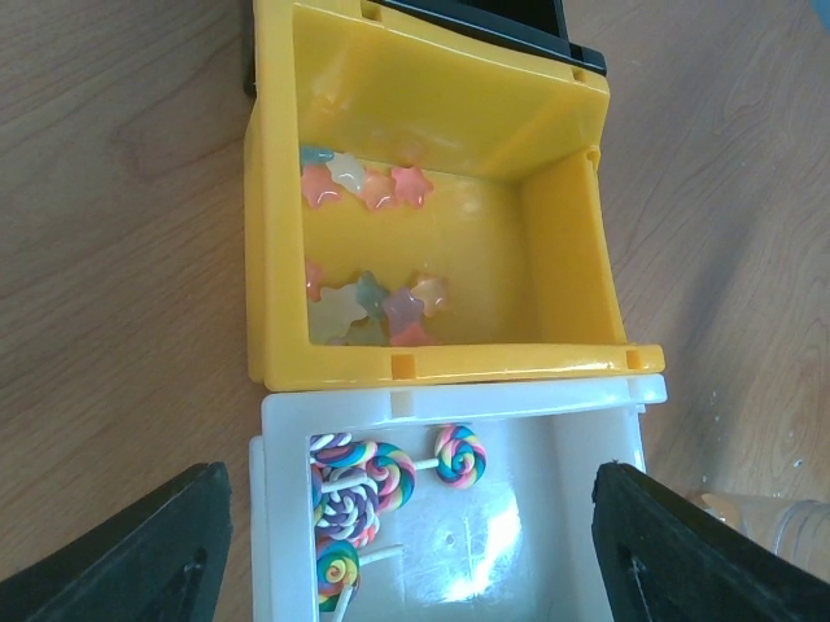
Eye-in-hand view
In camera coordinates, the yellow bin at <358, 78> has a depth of 176 mm.
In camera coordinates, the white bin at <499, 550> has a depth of 222 mm.
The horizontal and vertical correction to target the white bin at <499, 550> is 38 mm to the right and 117 mm down.
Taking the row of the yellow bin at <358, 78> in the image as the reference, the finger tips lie below it.
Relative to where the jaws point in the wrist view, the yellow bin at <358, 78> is 72 mm up.
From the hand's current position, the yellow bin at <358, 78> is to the left.
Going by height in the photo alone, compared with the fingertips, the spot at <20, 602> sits lower.
